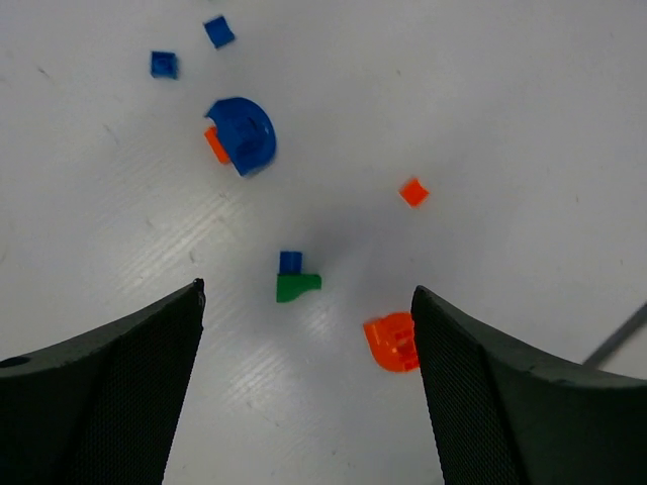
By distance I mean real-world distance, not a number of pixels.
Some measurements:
Prompt: Between point 534,225 and point 264,310, what's the distance?
Response: roughly 22.5 centimeters

Prompt: Is point 163,446 further back in the scene than point 264,310? Write 1 for yes and 0 for no.
Response: 0

Prompt: So how far away from us is point 534,225 in this picture?
Response: roughly 31.8 centimeters

Prompt: Given point 398,204 and point 544,376, return the one farther from the camera.
Response: point 398,204

Prompt: Point 631,92 and point 17,432: which of them is farther from the lens?
Response: point 631,92

Prompt: What is the Euclidean distance between point 17,432 and point 163,446?
Response: roughly 6.1 centimeters

